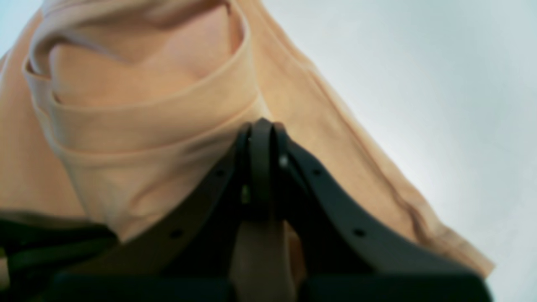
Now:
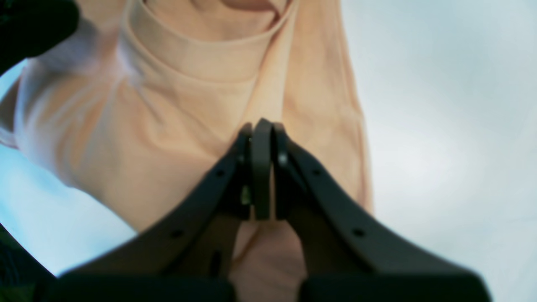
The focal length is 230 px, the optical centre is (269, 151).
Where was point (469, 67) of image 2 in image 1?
[418, 122]
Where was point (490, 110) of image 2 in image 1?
[433, 178]
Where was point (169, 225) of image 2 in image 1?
on the gripper
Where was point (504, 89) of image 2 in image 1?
[454, 156]
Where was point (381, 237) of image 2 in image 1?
on the gripper
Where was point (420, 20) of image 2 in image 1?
[371, 52]
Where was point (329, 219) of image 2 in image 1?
on the gripper
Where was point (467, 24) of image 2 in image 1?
[425, 67]
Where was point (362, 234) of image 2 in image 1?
on the gripper
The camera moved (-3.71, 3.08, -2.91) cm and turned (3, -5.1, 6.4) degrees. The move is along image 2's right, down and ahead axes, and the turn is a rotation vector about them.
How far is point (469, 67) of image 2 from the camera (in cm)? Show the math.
Same point in image 1: (418, 122)
Lens distortion: small
Without the rotation = (418, 122) rotated by (-3, 5.1, -6.4) degrees = (444, 114)
Disparity in y = 114 − 67 = 47 px
Pixels from centre = 114 − 151 = -37 px
Depth = (focal length × move down − pixels from centre × move ahead) ÷ disparity = (230 × 3.08 − (-37) × (-2.91)) ÷ 47 = (708.4 − 107.67) ÷ 47 = 600.73 ÷ 47 = 12.8 cm
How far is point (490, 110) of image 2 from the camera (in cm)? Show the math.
Same point in image 1: (433, 178)
Lens distortion: small
Without the rotation = (433, 178) rotated by (-3, 5.1, -6.4) degrees = (470, 172)
Disparity in y = 172 − 110 = 62 px
Pixels from centre = 172 − 151 = 21 px
Depth = (focal length × move down − pixels from centre × move ahead) ÷ disparity = (230 × 3.08 − 21 × (-2.91)) ÷ 62 = (708.4 − (-61.11)) ÷ 62 = 769.51 ÷ 62 = 12.4 cm
